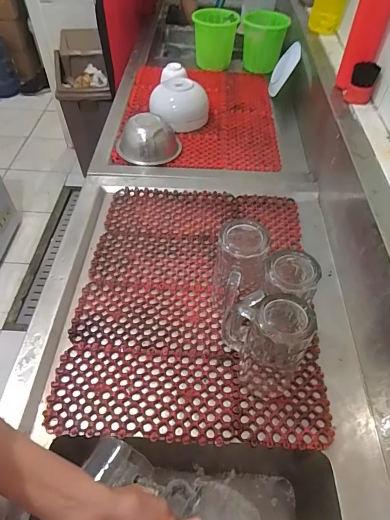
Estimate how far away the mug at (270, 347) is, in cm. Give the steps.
Edges: (270, 294), (270, 399)
Actual span ≈ 15.1 cm
Span in pixels = 399 - 294 = 105 px
Focal length ≈ 350 px
Depth = focal length · actual span / span in pixels = 350 · 15.1 / 105 = 50.3 cm
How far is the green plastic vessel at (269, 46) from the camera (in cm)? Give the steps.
Edges: (265, 9), (265, 75)
Actual span ≈ 23.3 cm
Span in pixels = 75 - 9 = 66 px
Depth = focal length · actual span / span in pixels = 350 · 23.3 / 66 = 123.6 cm
